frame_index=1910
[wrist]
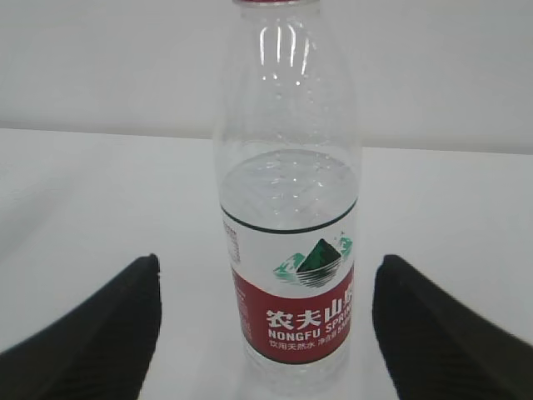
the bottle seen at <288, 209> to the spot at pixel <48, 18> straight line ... 43.8 centimeters
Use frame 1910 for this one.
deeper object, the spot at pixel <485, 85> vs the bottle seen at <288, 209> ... The spot at pixel <485, 85>
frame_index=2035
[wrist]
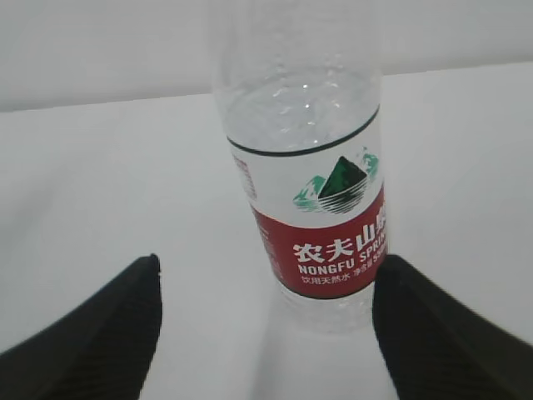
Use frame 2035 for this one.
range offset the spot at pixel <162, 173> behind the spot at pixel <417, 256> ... 12.9 centimeters
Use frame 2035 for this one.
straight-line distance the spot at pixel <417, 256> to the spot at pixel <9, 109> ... 57.7 centimeters
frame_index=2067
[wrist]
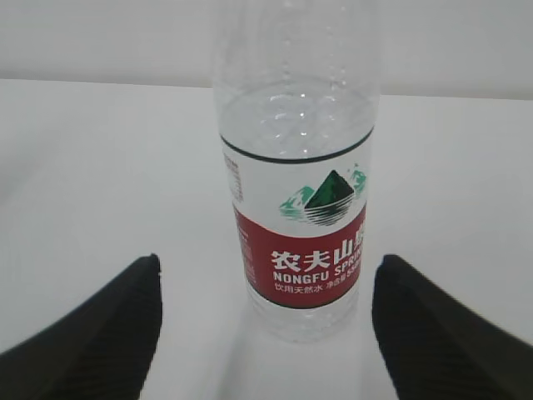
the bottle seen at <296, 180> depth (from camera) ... 15.3 centimeters
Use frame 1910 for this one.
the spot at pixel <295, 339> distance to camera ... 20.4 centimeters
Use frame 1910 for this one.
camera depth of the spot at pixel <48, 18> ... 46.1 centimeters
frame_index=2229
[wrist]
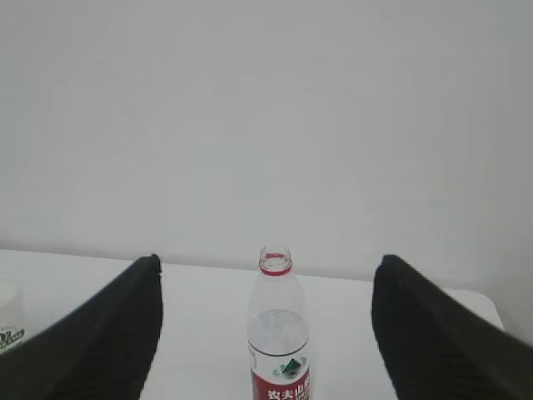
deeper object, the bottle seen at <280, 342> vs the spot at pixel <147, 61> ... The spot at pixel <147, 61>
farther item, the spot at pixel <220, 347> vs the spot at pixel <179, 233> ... The spot at pixel <179, 233>
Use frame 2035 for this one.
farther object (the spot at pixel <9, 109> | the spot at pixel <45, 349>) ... The spot at pixel <9, 109>
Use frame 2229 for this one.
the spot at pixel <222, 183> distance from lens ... 67.1 centimeters
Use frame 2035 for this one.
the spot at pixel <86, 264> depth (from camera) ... 30.9 centimeters
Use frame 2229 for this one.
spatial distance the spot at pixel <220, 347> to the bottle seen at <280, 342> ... 20.1 centimeters
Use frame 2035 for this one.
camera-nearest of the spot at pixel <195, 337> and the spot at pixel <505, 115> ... The spot at pixel <195, 337>
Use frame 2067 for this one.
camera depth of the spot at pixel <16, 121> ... 44.5 centimeters
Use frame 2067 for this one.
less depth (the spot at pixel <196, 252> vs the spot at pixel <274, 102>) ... The spot at pixel <274, 102>
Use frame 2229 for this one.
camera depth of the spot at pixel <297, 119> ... 60.0 centimeters
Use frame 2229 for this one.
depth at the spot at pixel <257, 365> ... 41.6 centimeters
